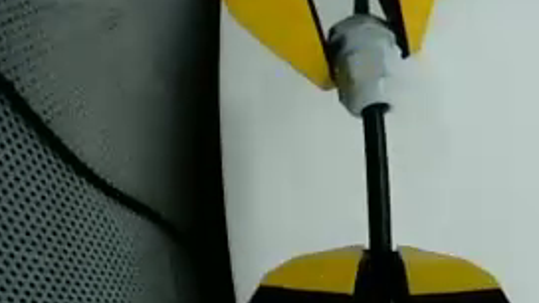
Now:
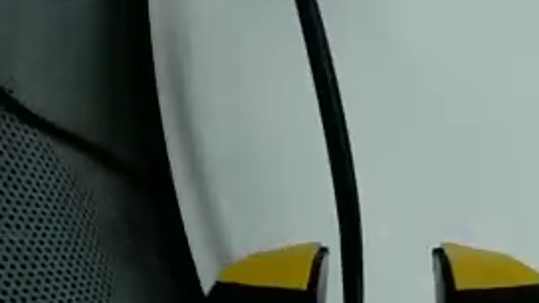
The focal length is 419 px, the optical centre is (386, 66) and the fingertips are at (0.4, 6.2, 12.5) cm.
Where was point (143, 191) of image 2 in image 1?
[183, 246]
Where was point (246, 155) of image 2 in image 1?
[301, 243]
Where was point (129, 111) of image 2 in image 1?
[185, 181]
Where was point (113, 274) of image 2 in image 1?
out of view
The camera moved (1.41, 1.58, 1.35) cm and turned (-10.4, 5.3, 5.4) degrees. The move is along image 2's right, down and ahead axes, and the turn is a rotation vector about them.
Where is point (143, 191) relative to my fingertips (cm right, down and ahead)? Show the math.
In image 1: (183, 246)
Lens distortion: too large to triangulate
Depth by eye ~ 17.3 cm
Right of the camera ~ -11.8 cm
Down from the camera ~ 6.1 cm
From the fingertips = (right, down, depth) - fingertips = (-11.8, 6.1, 17.3) - (0.4, 6.2, 12.5) = (-12.2, -0.1, 4.8) cm
Between the fingers? no
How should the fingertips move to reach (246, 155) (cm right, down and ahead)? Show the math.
In image 1: (301, 243)
Lens distortion: too large to triangulate
Depth by eye ~ 19.2 cm
Right of the camera ~ -6.8 cm
Down from the camera ~ 4.3 cm
From the fingertips = (right, down, depth) - fingertips = (-6.8, 4.3, 19.2) - (0.4, 6.2, 12.5) = (-7.2, -1.9, 6.7) cm
Between the fingers? no
